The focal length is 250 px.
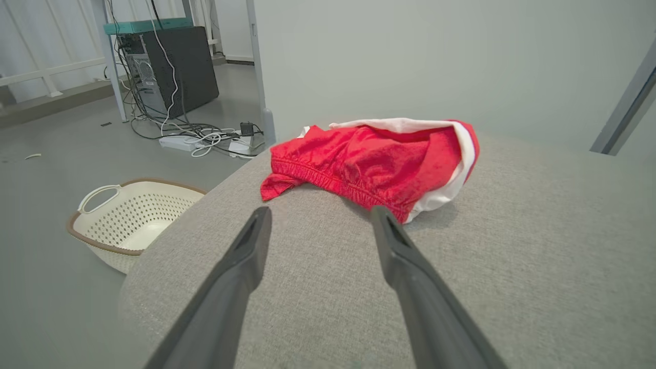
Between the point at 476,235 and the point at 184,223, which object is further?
the point at 184,223

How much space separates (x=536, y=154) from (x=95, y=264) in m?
0.941

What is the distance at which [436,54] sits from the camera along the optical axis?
23.40 inches

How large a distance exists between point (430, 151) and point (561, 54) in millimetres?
573

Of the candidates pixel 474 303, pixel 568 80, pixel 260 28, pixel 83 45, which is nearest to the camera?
pixel 474 303

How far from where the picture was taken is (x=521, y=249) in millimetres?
205

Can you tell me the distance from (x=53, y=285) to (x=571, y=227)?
0.948 meters

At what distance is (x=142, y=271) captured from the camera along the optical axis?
21.9cm

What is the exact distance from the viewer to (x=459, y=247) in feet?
0.690

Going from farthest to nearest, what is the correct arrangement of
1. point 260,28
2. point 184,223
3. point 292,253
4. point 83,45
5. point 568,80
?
point 83,45 > point 260,28 > point 568,80 > point 184,223 > point 292,253

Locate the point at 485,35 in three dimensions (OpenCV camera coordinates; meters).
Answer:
(0.355, -0.315, 0.542)

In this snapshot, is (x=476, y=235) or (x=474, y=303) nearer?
(x=474, y=303)

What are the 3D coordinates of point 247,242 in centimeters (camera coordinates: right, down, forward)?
(-2.5, 2.1, 8.3)

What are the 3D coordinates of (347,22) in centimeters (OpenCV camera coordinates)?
(5.7, -38.8, 62.2)

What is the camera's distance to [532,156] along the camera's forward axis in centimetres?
33.4

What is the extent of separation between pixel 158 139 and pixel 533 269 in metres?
1.416

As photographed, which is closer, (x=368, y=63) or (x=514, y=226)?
(x=514, y=226)

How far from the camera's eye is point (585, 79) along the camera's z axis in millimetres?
516

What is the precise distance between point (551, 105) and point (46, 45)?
215.9 cm

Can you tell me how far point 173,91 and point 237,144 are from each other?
41.8cm

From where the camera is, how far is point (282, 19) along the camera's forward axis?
66.7 cm

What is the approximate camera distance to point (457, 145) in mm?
205

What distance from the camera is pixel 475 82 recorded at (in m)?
0.596
